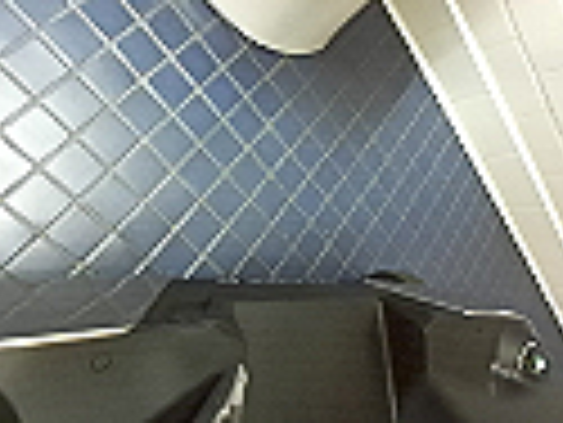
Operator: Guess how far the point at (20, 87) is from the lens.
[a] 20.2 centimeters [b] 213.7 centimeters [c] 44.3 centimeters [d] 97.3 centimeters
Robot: c
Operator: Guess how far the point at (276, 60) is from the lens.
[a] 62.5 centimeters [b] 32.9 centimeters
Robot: a
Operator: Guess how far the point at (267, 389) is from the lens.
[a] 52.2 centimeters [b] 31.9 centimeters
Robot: b
